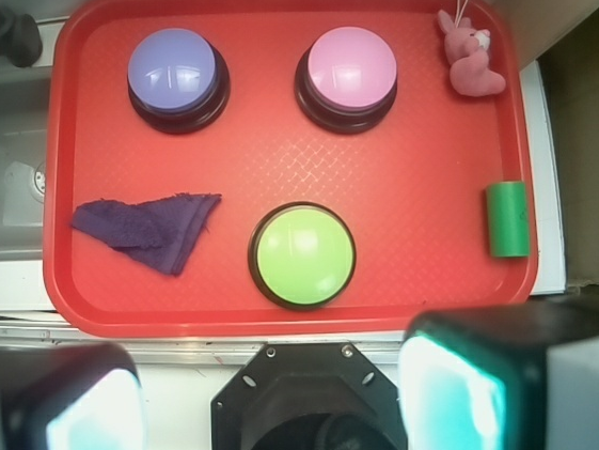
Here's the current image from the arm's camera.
point x=236, y=322 distance from viewpoint: 0.30 meters
camera depth of point x=342, y=18: 0.35 meters
point x=129, y=142 depth estimate: 0.32 meters
